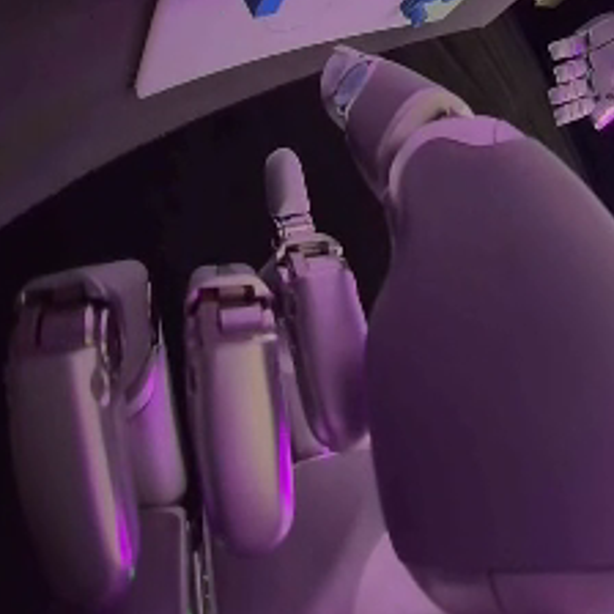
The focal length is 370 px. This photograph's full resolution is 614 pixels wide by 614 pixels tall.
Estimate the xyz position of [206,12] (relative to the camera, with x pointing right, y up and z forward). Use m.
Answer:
(-0.048, 0.099, 0.138)

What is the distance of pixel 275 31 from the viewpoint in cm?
19.1

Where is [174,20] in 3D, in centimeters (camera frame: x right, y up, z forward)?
(-5.9, 9.0, 13.0)

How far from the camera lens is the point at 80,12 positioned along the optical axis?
0.328 feet

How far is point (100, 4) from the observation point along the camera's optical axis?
10.3 cm

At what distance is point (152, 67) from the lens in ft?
0.484

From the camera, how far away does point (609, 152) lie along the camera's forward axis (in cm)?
192.9

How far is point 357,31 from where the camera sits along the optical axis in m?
0.268

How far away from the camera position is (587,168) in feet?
6.833

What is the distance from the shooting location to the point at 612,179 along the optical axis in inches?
78.54

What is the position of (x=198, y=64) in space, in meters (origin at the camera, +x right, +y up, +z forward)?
(-0.060, 0.096, 0.171)

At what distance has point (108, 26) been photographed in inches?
4.53
